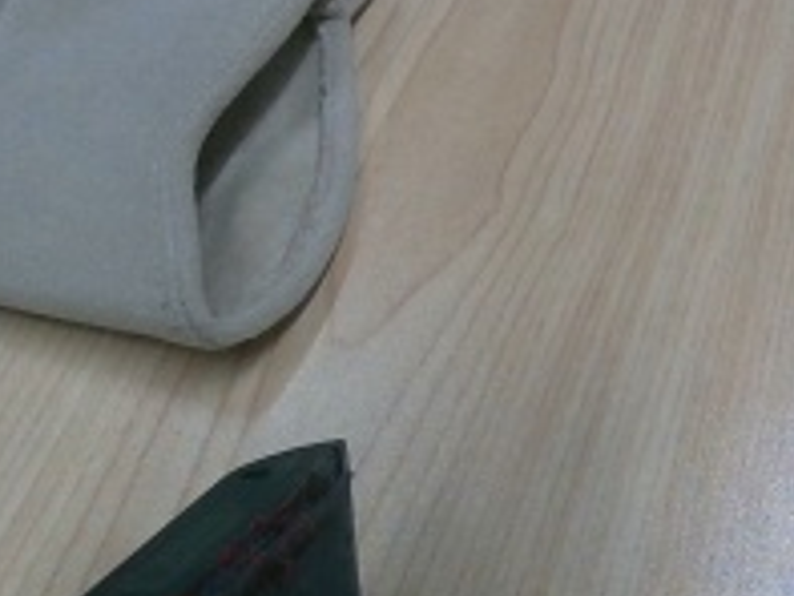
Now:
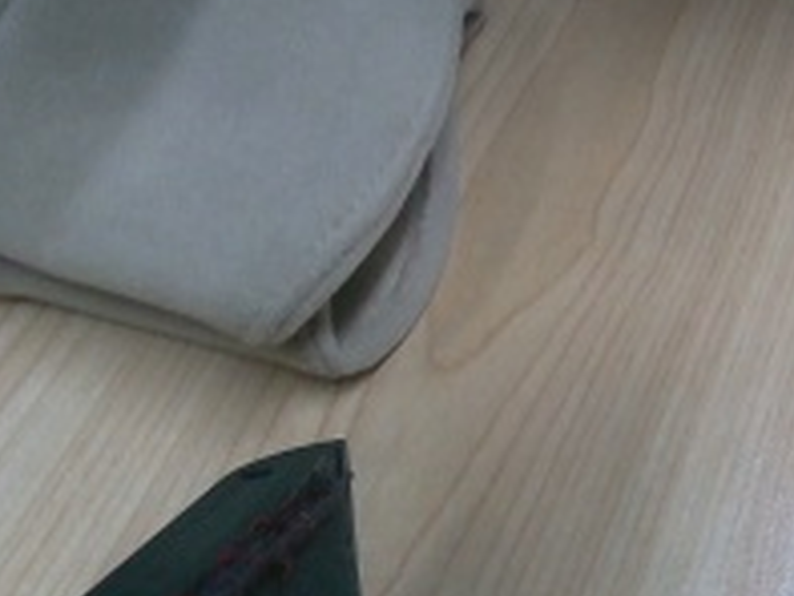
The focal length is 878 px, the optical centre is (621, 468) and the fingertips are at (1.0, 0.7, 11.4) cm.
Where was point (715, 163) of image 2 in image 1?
[623, 123]
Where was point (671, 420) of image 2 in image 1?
[584, 387]
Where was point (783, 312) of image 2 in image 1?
[697, 271]
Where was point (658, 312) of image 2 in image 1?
[569, 277]
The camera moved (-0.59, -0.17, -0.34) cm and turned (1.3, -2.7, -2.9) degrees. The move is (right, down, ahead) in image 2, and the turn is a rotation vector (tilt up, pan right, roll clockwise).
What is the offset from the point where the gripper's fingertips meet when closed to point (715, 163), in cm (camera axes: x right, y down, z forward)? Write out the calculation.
Match in image 1: (623, 123)
Lens distortion: small
Without the rotation = (623, 123) rotated by (-1.3, 2.7, 2.9) degrees = (681, 147)
Shift in x = 681 - 715 = -34 px
Pixels from centre = 681 - 621 = 60 px
Depth = (focal length * move right - pixels from centre * move ahead) / shift = (878 * (-0.59) - 60 * (-0.34)) / (-34) = (-518.02 - (-20.4)) / (-34) = -497.62 / (-34) = 14.6 cm
Right of the camera = (x - centre x) * depth / focal length = (715 - 621) * 14.6 / 878 = 1.6 cm
Down from the camera = (y - centre y) * depth / focal length = (163 - 468) * 14.6 / 878 = -5.1 cm
From the fingertips = (right, down, depth) - fingertips = (1.6, -5.1, 14.6) - (1.0, 0.7, 11.4) = (0.6, -5.8, 3.2) cm
Is that point where the fingertips would close? no
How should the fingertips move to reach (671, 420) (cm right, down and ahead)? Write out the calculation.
Match in image 1: (584, 387)
Lens distortion: small
Without the rotation = (584, 387) rotated by (-1.3, 2.7, 2.9) degrees = (629, 406)
Shift in x = 629 - 671 = -42 px
Pixels from centre = 629 - 621 = 8 px
Depth = (focal length * move right - pixels from centre * move ahead) / shift = (878 * (-0.59) - 8 * (-0.34)) / (-42) = (-518.02 - (-2.72)) / (-42) = -515.3 / (-42) = 12.3 cm
Right of the camera = (x - centre x) * depth / focal length = (671 - 621) * 12.3 / 878 = 0.7 cm
Down from the camera = (y - centre y) * depth / focal length = (420 - 468) * 12.3 / 878 = -0.7 cm
From the fingertips = (right, down, depth) - fingertips = (0.7, -0.7, 12.3) - (1.0, 0.7, 11.4) = (-0.3, -1.4, 0.9) cm
Is that point where the fingertips would close? maybe
